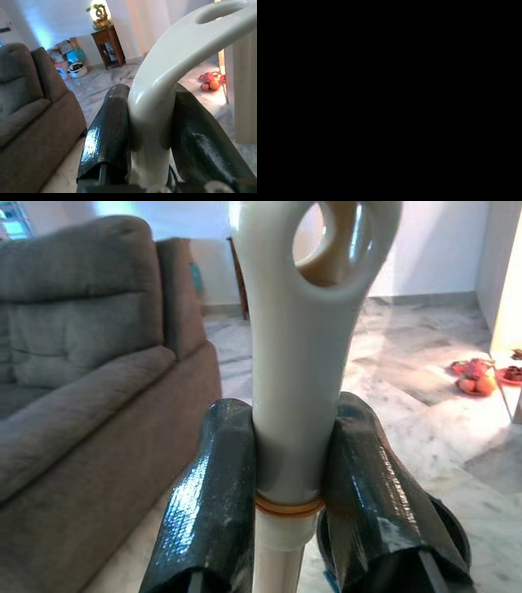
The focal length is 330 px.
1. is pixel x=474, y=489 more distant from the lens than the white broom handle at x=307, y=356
Yep.
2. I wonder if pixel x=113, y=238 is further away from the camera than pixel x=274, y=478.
Yep.
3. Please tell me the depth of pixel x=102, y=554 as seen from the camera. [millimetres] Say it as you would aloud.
Nine hundred seven millimetres.
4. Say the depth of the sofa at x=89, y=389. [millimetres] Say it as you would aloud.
Eight hundred seventy-one millimetres.
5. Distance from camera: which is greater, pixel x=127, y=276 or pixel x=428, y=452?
Pixel x=428, y=452.
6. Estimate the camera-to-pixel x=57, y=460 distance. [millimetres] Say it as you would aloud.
Eight hundred sixteen millimetres.
